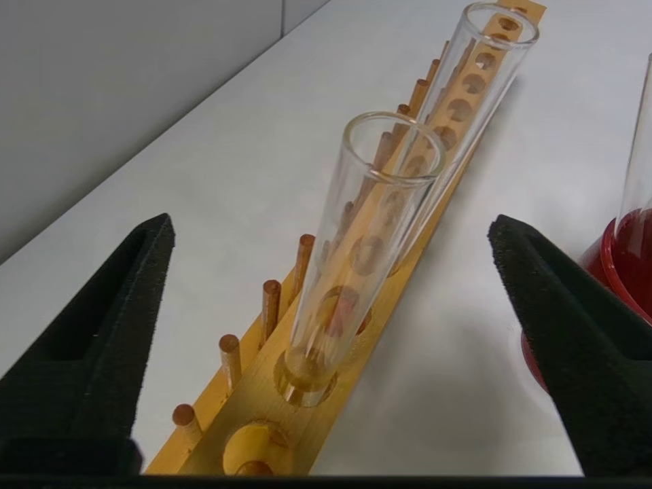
<question>The spot at pixel (643, 442) and the spot at pixel (460, 58): how much farther off is the second one in mm?</question>
<answer>I'd say 33 mm.</answer>
<question>The spot at pixel (356, 403) and the spot at pixel (457, 295): how much farther off is the second one in mm?</question>
<answer>I'd say 46 mm.</answer>
<question>The spot at pixel (214, 248) and the spot at pixel (557, 229): how much farther off is the second one in mm?</question>
<answer>I'd say 43 mm.</answer>
